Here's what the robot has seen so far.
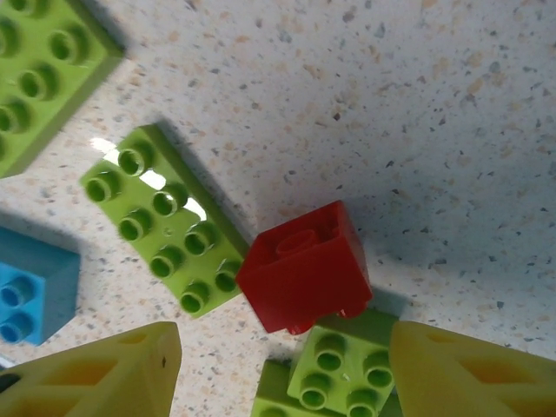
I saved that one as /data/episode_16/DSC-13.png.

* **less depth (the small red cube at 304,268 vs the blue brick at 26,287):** The small red cube.
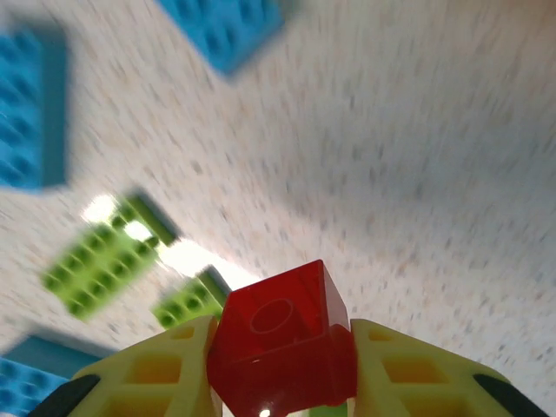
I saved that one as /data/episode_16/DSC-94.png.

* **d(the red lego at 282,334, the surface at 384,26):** 5 inches.
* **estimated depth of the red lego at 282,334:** 3 inches.
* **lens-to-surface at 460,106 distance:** 5 inches.
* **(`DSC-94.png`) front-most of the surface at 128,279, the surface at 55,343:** The surface at 128,279.
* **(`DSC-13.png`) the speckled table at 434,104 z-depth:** 4 inches.
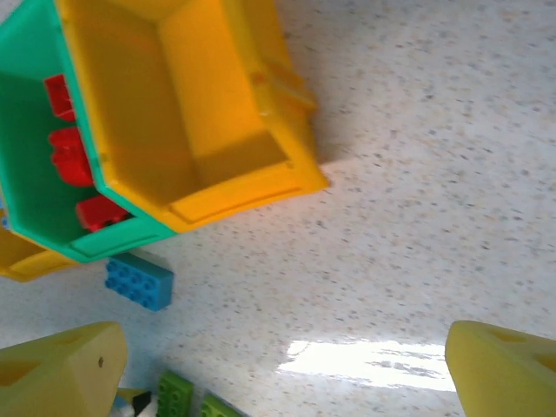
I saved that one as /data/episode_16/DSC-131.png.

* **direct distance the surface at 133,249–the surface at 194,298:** 3 inches.
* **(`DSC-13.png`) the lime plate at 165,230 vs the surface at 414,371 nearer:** The surface at 414,371.
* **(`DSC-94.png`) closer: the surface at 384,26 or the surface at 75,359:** The surface at 384,26.
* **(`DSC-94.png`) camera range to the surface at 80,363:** 7 inches.
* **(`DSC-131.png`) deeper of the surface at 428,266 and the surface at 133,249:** The surface at 133,249.
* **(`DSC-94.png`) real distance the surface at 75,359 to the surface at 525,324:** 9 inches.
